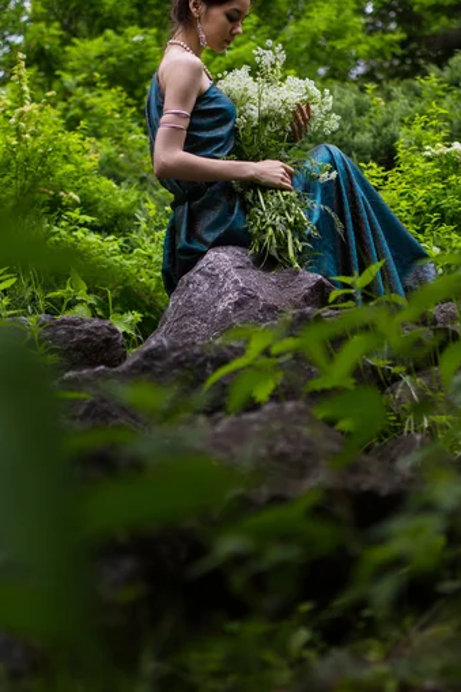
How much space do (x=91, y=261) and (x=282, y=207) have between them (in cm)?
359

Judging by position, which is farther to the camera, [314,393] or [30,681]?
[314,393]

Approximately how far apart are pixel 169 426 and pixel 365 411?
0.27m

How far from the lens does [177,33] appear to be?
4305 millimetres

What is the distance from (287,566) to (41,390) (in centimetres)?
74

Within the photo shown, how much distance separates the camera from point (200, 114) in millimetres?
4135

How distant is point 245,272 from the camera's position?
3874 millimetres

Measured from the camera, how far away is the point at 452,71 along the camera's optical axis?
31.7ft

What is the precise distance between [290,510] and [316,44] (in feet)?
35.2

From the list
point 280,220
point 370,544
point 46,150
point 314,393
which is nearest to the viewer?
point 370,544

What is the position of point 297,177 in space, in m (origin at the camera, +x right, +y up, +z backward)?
(0.27, 0.69, -4.30)

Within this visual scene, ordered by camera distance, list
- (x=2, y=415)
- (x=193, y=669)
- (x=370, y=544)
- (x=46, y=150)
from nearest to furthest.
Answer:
(x=2, y=415) < (x=193, y=669) < (x=370, y=544) < (x=46, y=150)

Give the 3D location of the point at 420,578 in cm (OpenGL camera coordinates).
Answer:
(26, -31, -143)

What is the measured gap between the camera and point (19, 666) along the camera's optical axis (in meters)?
1.04

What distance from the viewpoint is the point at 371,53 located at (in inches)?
464

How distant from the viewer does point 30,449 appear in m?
0.45

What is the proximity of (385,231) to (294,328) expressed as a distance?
6.97ft

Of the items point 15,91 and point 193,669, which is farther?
point 15,91

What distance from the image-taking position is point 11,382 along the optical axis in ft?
1.53

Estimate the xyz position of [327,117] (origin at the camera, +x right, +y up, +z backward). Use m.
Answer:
(0.41, 0.97, -4.46)

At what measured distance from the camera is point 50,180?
6500 mm

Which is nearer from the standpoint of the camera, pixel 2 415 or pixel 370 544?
pixel 2 415

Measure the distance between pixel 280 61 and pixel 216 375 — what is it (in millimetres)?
3187
